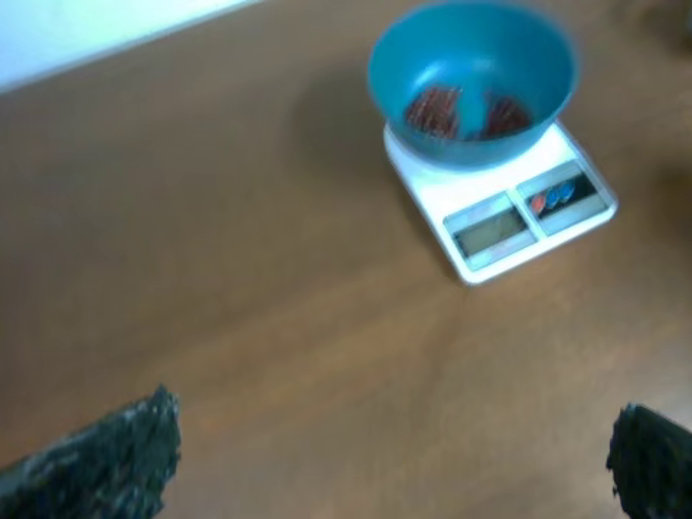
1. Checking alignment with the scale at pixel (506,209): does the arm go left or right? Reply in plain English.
Hmm, right.
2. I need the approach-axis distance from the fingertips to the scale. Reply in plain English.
31.7 cm more.
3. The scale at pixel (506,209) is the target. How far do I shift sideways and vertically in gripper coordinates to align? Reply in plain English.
Move 9.0 cm right and 6.9 cm down.
